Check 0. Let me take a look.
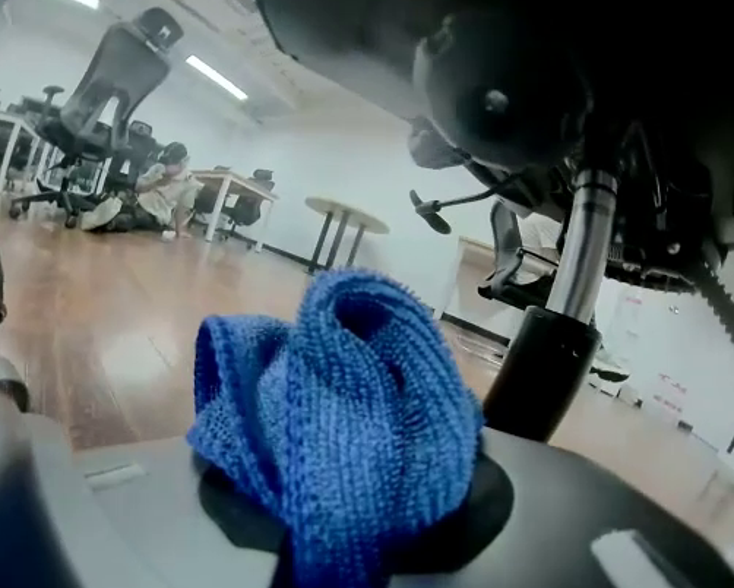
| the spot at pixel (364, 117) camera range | 2.7 m |
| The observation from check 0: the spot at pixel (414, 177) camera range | 2.6 m |
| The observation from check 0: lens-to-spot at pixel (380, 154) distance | 2.7 m |
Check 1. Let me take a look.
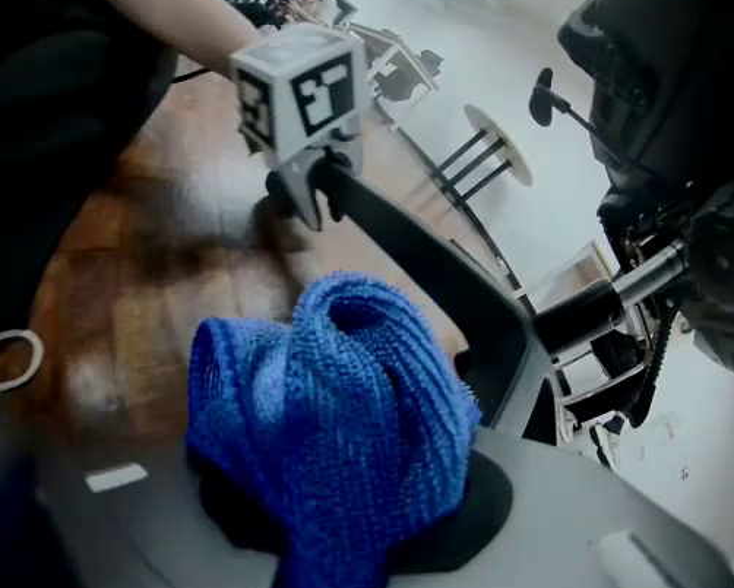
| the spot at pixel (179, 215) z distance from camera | 0.2 m |
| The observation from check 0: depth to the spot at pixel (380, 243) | 2.7 m |
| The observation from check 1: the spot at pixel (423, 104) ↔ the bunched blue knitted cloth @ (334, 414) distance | 3.5 m |
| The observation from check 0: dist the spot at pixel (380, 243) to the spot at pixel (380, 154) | 1.3 m |
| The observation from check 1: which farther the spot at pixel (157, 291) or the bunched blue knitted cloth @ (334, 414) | the spot at pixel (157, 291) |
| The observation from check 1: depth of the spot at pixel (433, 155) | 2.4 m |
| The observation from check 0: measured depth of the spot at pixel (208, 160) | 3.1 m |
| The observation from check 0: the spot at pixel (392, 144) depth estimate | 2.7 m |
